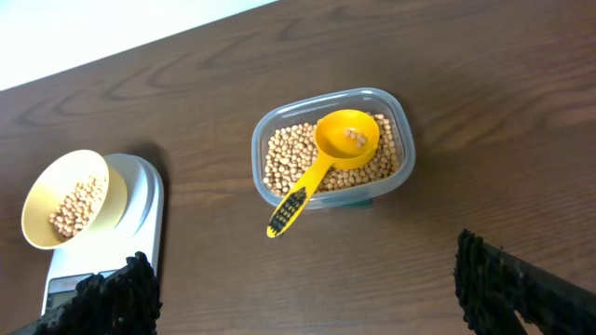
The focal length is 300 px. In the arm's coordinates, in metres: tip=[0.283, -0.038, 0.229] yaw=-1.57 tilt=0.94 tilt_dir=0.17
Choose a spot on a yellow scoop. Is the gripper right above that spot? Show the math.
Yellow scoop: at (346, 154)
Going straight down, the gripper lands at: (350, 311)
Gap right in the picture ≈ 0.012 m
Gap up in the picture ≈ 0.147 m
Picture right, in the arm's axes = (cos(yaw), sin(yaw)) = (cos(-1.57), sin(-1.57)) = (0.001, -1.000)
Picture up, in the arm's axes = (-sin(yaw), cos(yaw)) = (1.000, 0.001)
Move = gap right * picture right + gap up * picture up = 0.012 * (0.001, -1.000) + 0.147 * (1.000, 0.001) = (0.147, -0.012) m
Goal = tip + move = (0.283, -0.038) + (0.147, -0.012) = (0.430, -0.050) m
Length of the move = sqrt(0.147^2 + (-0.012)^2) = 0.147 m
Lined up (within 0.02 m)? 0.147 >= 0.02, so no
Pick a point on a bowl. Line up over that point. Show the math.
Bowl: at (81, 164)
Going straight down, the gripper lands at: (350, 311)
Gap right in the picture ≈ -0.316 m
Gap up in the picture ≈ 0.164 m
Picture right, in the arm's axes = (cos(yaw), sin(yaw)) = (cos(-1.57), sin(-1.57)) = (0.001, -1.000)
Picture up, in the arm's axes = (-sin(yaw), cos(yaw)) = (1.000, 0.001)
Move = gap right * picture right + gap up * picture up = -0.316 * (0.001, -1.000) + 0.164 * (1.000, 0.001) = (0.164, 0.316) m
Goal = tip + move = (0.283, -0.038) + (0.164, 0.316) = (0.447, 0.278) m
Length of the move = sqrt(0.164^2 + 0.316^2) = 0.356 m
Lined up before moving (within 0.02 m)? 0.356 >= 0.02, so no
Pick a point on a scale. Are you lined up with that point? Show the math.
Scale: at (98, 257)
Going straight down, the gripper lands at: (350, 311)
Gap right in the picture ≈ -0.303 m
Gap up in the picture ≈ 0.059 m
Picture right, in the arm's axes = (cos(yaw), sin(yaw)) = (cos(-1.57), sin(-1.57)) = (0.001, -1.000)
Picture up, in the arm's axes = (-sin(yaw), cos(yaw)) = (1.000, 0.001)
Move = gap right * picture right + gap up * picture up = -0.303 * (0.001, -1.000) + 0.059 * (1.000, 0.001) = (0.059, 0.303) m
Goal = tip + move = (0.283, -0.038) + (0.059, 0.303) = (0.342, 0.265) m
Length of the move = sqrt(0.059^2 + 0.303^2) = 0.309 m
Lined up (within 0.02 m)? 0.309 >= 0.02, so no
